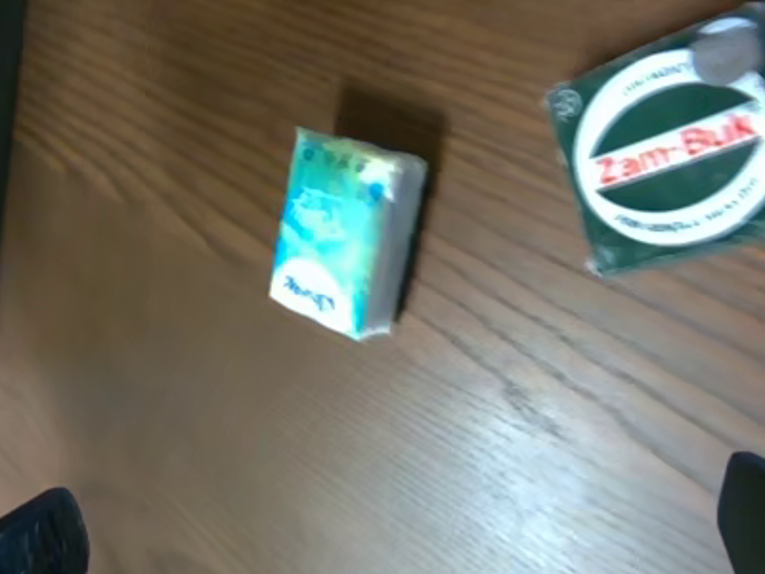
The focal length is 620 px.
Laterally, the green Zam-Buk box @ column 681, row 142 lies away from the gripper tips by 85 mm to the right.
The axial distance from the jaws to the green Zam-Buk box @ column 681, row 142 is 110 mm.
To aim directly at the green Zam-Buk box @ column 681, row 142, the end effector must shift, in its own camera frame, up.
